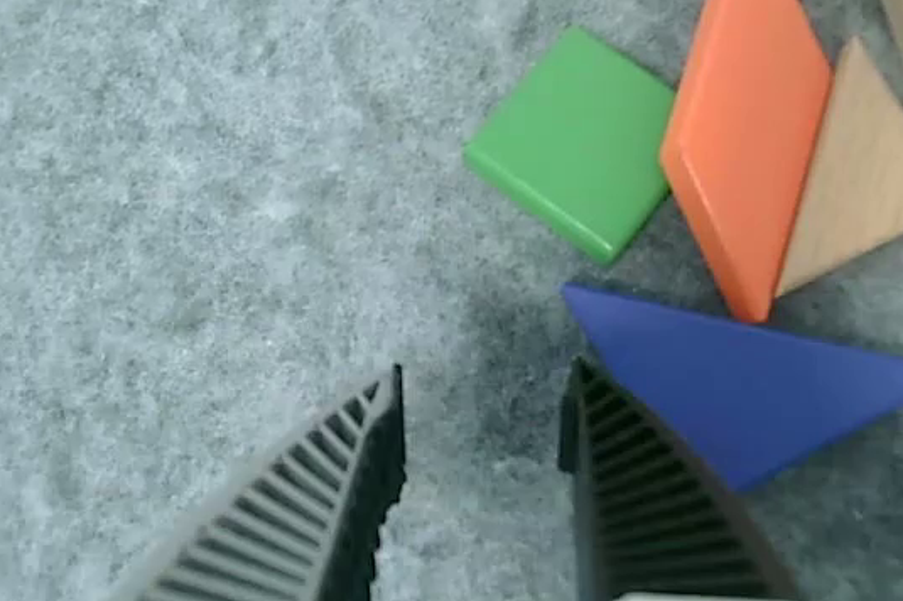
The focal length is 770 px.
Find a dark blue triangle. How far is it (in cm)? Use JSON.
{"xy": [758, 389], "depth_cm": 12.1}
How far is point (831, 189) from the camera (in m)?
0.13
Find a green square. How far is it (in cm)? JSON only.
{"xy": [571, 142], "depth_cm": 13.3}
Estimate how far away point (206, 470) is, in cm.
15.3
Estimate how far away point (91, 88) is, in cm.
17.3
